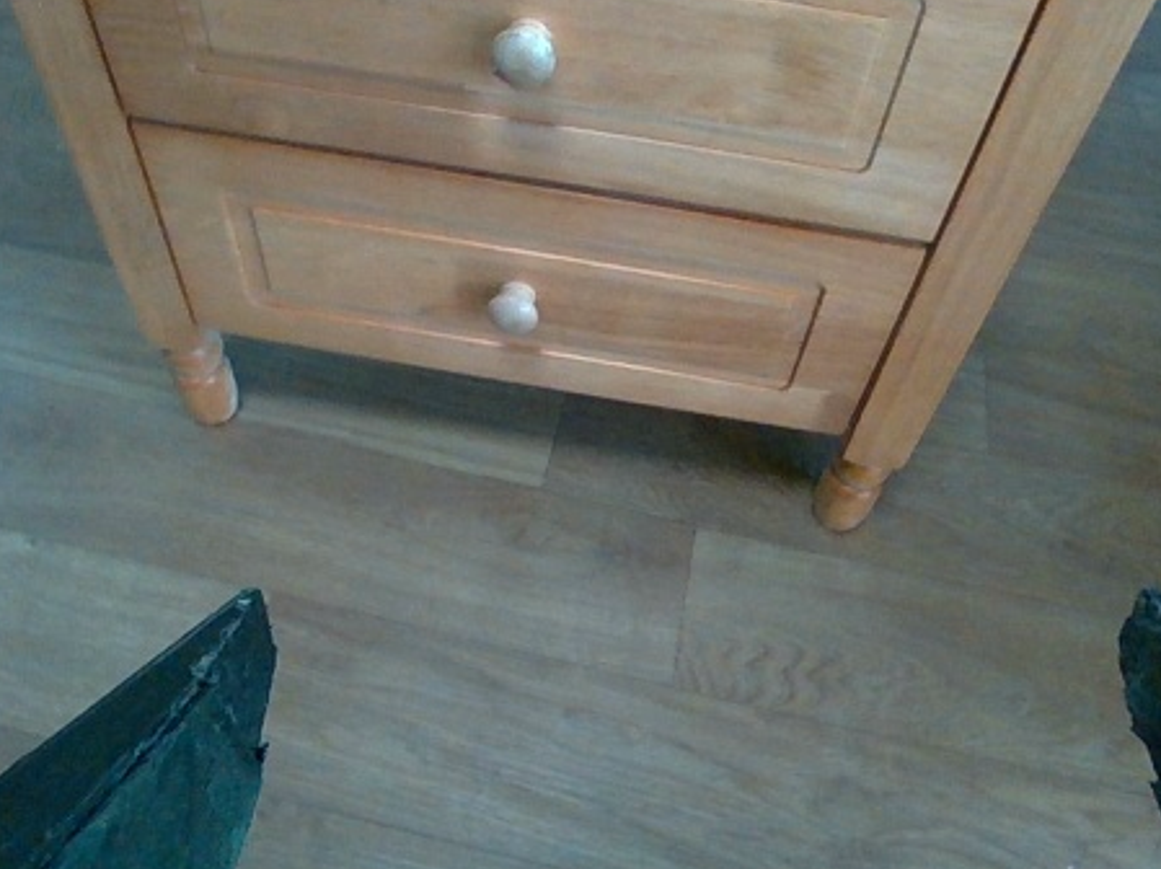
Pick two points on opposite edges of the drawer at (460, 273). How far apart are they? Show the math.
True size ~ 36.1 cm
Edges: (166, 226), (884, 341)
Apparent size = sqrt((884 - 166)**2 + (341 - 226)**2) = 727 px
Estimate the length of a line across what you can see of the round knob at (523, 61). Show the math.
True size ~ 2.6 cm
Edges: (523, 19), (523, 89)
Apparent size = 89 - 19 = 70 px
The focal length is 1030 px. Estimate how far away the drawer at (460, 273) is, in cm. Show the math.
Depth = focal length * true size / apparent size = 1030 * 36.1 / 727 = 51.1 cm
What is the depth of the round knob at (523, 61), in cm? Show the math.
Depth = focal length * true size / apparent size = 1030 * 2.6 / 70 = 38.3 cm
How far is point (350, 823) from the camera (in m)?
0.530
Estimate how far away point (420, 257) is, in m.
0.507
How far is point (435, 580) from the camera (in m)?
0.621
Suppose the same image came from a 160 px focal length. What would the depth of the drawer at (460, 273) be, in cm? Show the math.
Depth = focal length * true size / apparent size = 160 * 36.1 / 727 = 7.9 cm
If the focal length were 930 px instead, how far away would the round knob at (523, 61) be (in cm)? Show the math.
Depth = focal length * true size / apparent size = 930 * 2.6 / 70 = 34.5 cm
